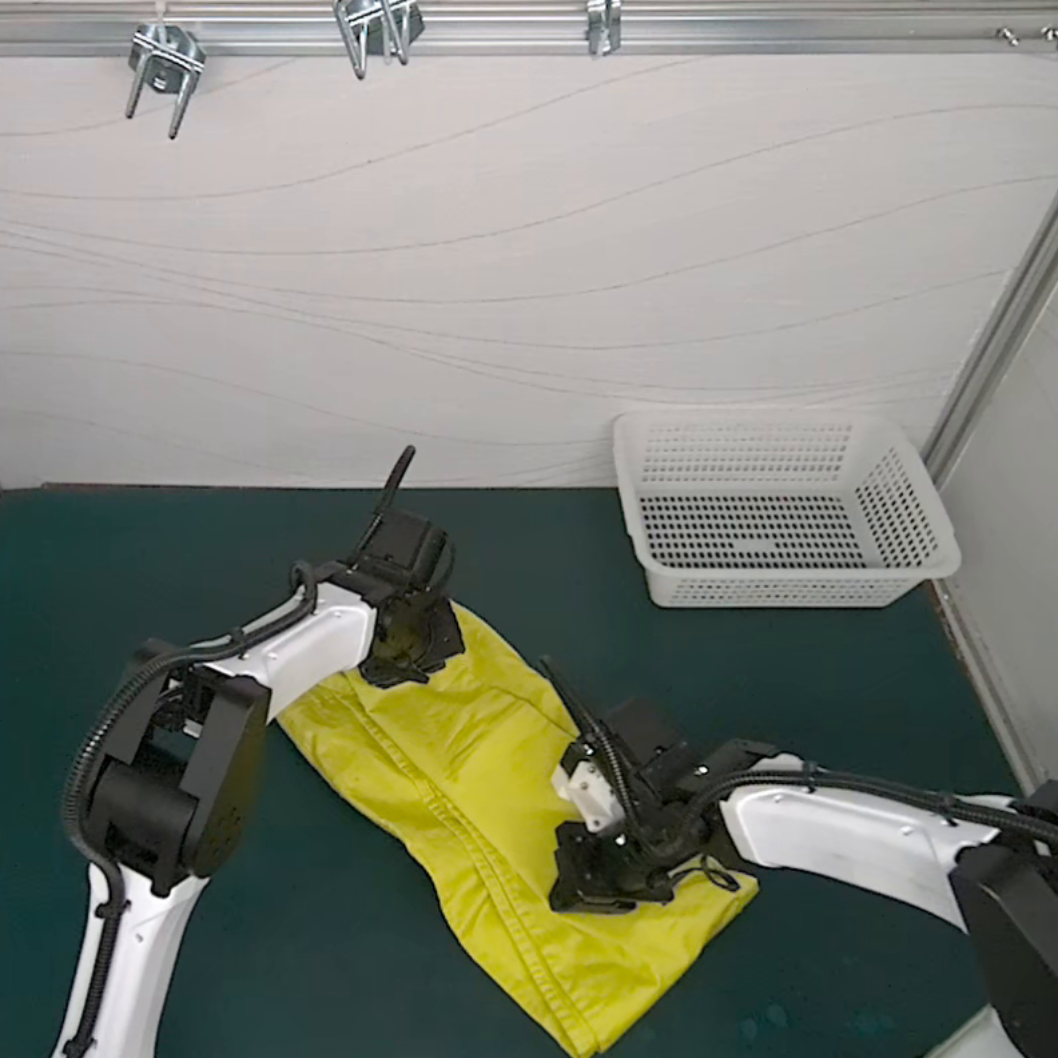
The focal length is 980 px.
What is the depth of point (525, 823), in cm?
92.8
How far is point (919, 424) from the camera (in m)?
1.19
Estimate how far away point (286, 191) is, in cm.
93.0
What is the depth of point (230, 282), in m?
1.02
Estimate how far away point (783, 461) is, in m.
1.22
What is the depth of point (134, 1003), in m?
0.62
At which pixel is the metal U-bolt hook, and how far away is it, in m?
(168, 58), 0.805 m
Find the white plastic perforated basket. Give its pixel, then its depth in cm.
(840, 510), 121.4 cm
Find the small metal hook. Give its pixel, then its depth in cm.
(603, 35), 79.2 cm
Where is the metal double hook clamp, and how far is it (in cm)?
(382, 19), 78.2 cm
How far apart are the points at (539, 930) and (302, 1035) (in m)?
0.22
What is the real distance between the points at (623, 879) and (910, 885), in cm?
28.6
